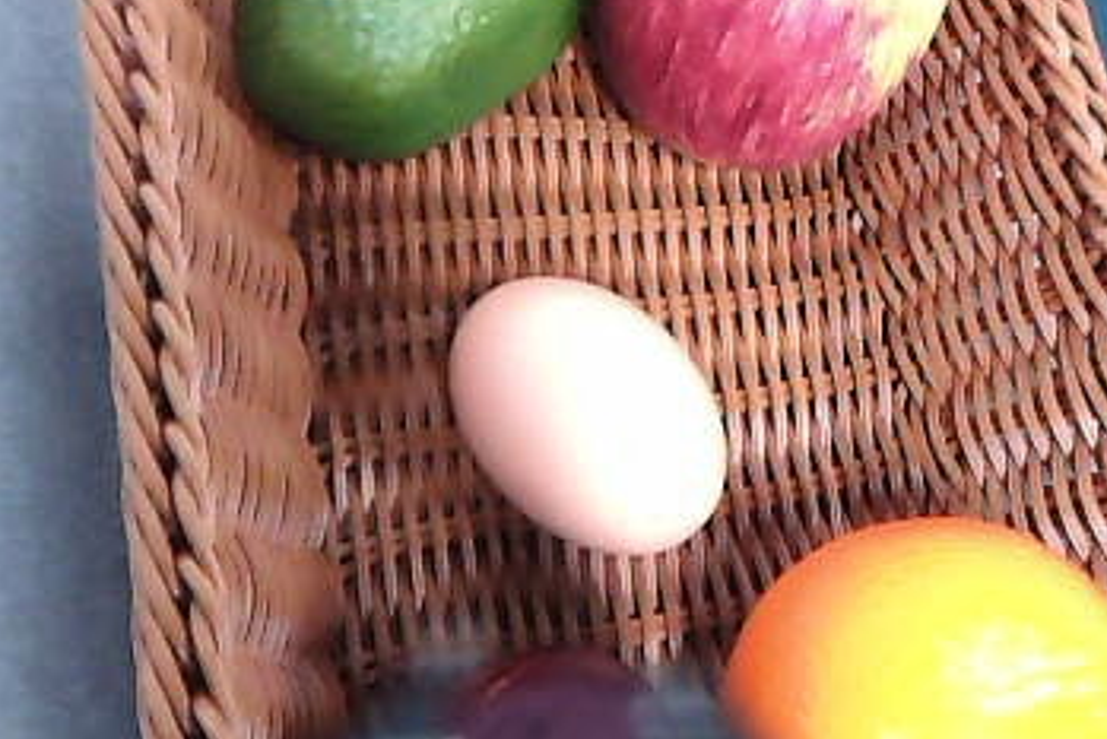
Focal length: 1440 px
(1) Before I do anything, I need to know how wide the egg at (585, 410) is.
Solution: 0.059 meters
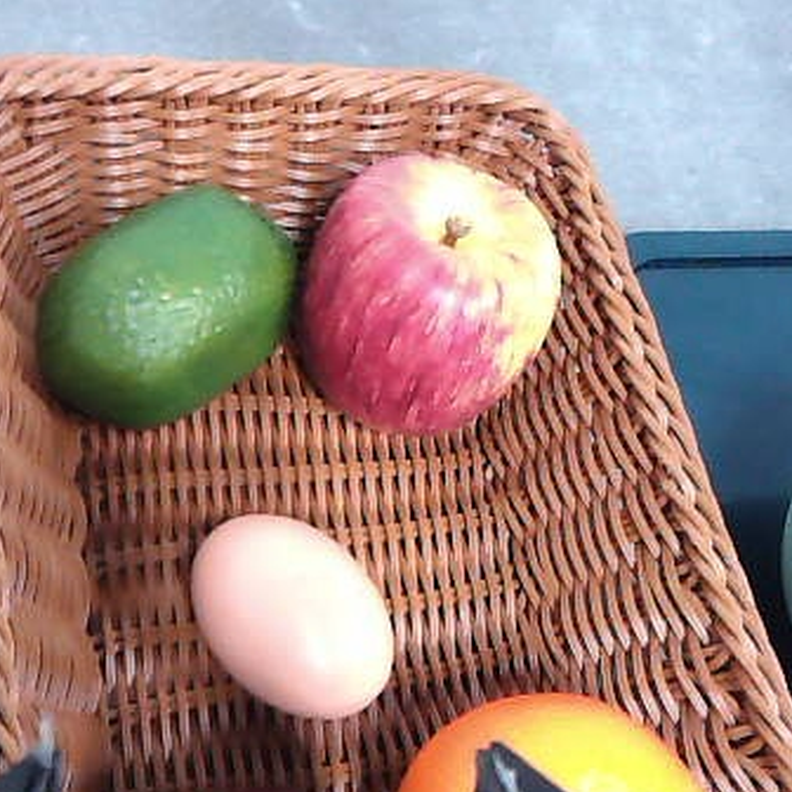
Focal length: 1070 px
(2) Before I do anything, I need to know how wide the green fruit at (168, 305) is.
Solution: 0.051 meters
